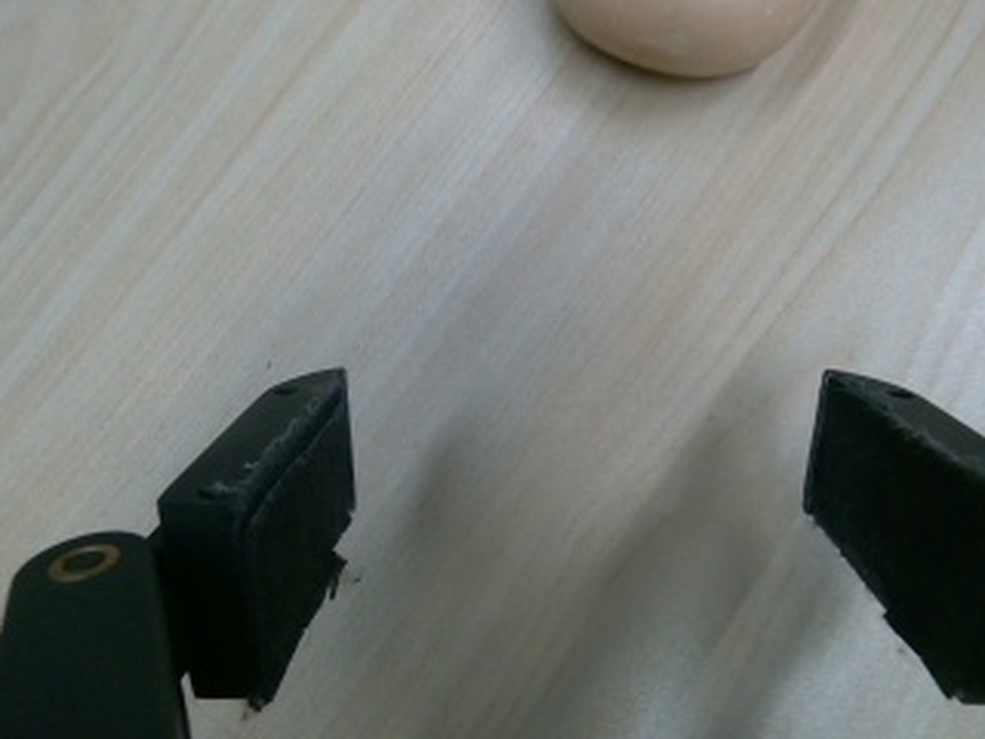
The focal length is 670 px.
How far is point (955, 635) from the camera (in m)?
0.070
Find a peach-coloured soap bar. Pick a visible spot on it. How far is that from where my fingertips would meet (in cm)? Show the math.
Where the fingertips would meet: pixel (580, 414), depth ≈ 11.4 cm
Peach-coloured soap bar: pixel (678, 38), depth ≈ 11.6 cm
Ahead = object depth - fingertip depth = 11.6 - 11.4 = 0.2 cm
Right of the fingertips ≈ 1.7 cm
Down from the fingertips ≈ -6.5 cm
Distance = sqrt(ahead^2 + right^2 + down^2) = sqrt(0.2^2 + 1.7^2 + (-6.5)^2) = 6.7 cm
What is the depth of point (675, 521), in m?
0.120
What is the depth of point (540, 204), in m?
0.133
